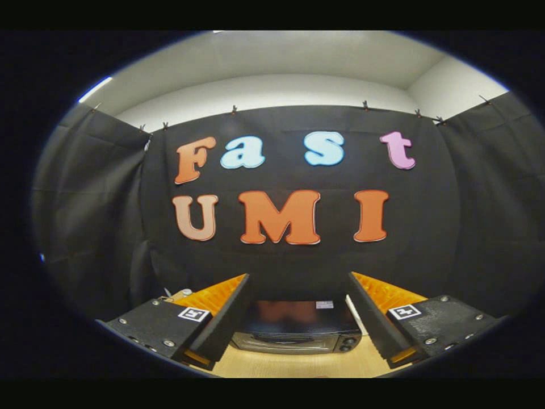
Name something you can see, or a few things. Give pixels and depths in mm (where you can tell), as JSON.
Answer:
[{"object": "pale wooden table", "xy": [295, 366]}, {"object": "toaster oven", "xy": [295, 330]}, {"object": "black cloth wall", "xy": [301, 267], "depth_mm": 878}]

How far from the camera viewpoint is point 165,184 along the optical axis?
109.1cm

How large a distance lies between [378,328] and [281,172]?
0.91 metres

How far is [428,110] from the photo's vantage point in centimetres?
135.0

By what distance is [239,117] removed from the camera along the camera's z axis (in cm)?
102.4

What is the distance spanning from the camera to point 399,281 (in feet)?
2.48

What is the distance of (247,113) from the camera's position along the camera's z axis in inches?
40.19

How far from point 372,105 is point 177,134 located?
191.0cm

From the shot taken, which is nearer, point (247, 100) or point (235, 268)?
point (235, 268)

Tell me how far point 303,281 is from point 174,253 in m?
0.82

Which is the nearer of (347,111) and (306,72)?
(347,111)

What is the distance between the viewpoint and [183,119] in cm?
170.0

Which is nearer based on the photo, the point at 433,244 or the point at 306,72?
the point at 433,244

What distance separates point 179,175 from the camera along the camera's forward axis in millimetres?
1061

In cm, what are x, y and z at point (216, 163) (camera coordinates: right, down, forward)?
(-32.6, -26.6, 101.4)

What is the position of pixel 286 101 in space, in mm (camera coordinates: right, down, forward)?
(96, -1204, 1614)

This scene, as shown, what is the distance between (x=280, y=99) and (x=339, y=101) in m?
0.61

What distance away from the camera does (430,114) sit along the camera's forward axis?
4.387ft
